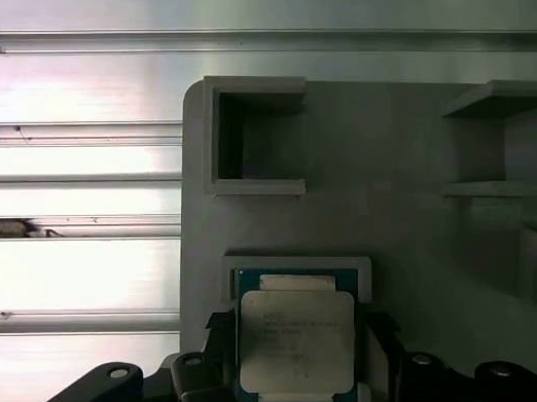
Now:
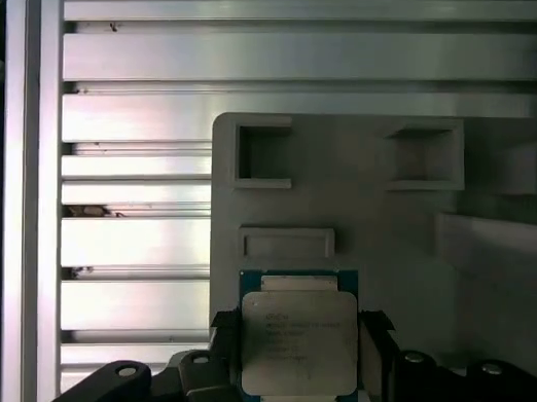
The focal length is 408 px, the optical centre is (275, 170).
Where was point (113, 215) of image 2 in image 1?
[42, 233]
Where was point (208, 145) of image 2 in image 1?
[178, 130]
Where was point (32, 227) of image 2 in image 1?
out of view
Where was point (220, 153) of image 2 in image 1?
[195, 142]
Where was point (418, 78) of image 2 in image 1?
[488, 31]
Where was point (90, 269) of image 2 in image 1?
[6, 316]
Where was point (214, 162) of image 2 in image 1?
[186, 156]
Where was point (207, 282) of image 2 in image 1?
[176, 332]
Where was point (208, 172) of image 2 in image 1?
[178, 169]
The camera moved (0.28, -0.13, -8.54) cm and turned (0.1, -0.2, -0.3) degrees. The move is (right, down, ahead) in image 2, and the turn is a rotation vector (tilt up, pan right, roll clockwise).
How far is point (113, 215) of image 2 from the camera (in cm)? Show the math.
Same point in image 1: (42, 233)
Lens distortion: small
Without the rotation = (42, 233) rotated by (-0.1, 0.2, 0.3) degrees = (43, 232)
Disparity in x = 43 − 113 = -70 px
Pixels from centre = 43 − 275 = -232 px
Depth = (focal length × move right − pixels from centre × move ahead) ÷ disparity = (408 × 0.28 − (-232) × (-8.54)) ÷ (-70) = (114.24 − 1981.28) ÷ (-70) = -1867.04 ÷ (-70) = 26.7 cm
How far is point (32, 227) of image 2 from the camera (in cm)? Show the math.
Same point in image 1: out of view, so can't triangulate
Depth by eye ≈ 25.7 cm
